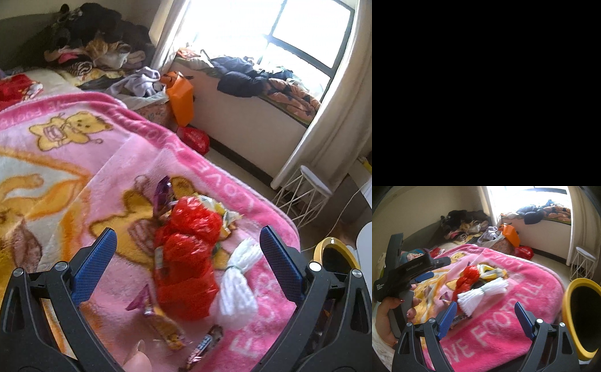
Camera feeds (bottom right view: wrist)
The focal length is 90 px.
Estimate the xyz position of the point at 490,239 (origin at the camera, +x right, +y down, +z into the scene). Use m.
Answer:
(0.075, -0.663, 1.334)

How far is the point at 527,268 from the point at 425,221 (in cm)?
248.1

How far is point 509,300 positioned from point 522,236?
5.108ft

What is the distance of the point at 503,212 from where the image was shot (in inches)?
56.92

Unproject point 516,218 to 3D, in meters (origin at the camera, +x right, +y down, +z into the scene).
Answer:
(0.550, -1.101, 1.237)

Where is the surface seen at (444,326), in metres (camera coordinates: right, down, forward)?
(-0.042, 0.047, 0.072)

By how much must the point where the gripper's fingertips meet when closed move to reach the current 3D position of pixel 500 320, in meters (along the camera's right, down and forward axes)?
(0.030, 0.054, 0.052)

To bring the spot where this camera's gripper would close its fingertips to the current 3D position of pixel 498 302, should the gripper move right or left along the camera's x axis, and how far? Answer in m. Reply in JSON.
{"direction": "right", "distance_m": 0.032}

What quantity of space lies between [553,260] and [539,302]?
1.385 meters

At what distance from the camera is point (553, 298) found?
0.196 meters

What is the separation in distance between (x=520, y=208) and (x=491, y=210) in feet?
1.908

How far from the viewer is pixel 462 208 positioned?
182.5 centimetres

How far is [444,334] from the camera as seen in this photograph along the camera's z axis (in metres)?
0.067

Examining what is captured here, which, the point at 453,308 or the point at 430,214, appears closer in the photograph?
the point at 453,308

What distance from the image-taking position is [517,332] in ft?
0.504

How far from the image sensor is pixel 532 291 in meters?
0.223

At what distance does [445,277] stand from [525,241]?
5.093ft

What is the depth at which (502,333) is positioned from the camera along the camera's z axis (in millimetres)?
160

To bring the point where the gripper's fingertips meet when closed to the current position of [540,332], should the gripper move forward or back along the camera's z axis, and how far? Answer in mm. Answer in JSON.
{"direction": "back", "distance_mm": 75}

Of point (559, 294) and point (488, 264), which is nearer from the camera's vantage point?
point (559, 294)

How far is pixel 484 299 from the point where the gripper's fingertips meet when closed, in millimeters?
116

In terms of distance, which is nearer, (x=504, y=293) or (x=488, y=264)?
(x=504, y=293)

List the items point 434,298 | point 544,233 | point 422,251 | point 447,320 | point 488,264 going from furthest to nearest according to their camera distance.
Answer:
point 422,251
point 544,233
point 488,264
point 434,298
point 447,320

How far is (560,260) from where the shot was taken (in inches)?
39.70

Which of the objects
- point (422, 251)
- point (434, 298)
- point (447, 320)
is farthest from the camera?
point (422, 251)

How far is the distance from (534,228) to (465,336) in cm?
158.4

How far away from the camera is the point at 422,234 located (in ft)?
4.732
